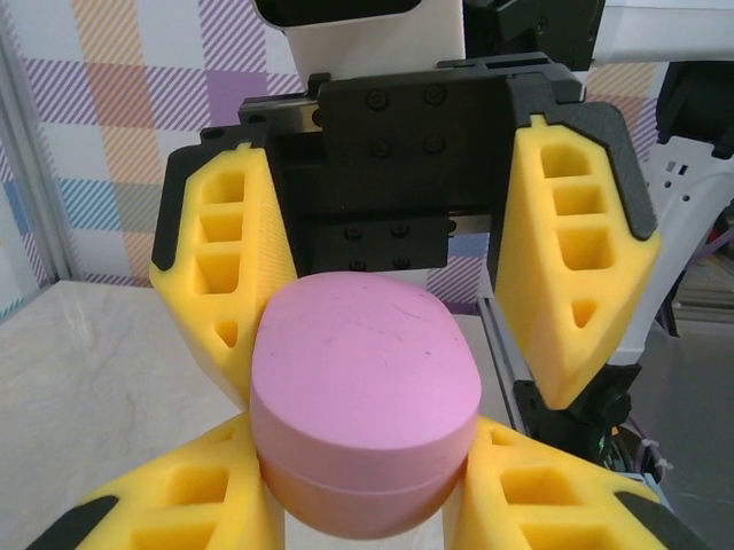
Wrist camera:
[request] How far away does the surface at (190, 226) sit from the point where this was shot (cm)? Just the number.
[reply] 10.5
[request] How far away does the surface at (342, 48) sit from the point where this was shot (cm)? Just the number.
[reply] 12.7
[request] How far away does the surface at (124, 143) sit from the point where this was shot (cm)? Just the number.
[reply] 69.9
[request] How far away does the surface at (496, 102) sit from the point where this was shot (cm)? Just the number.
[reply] 12.6
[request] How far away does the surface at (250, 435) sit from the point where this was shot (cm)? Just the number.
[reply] 7.6
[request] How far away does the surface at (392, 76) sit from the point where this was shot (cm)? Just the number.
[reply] 12.8
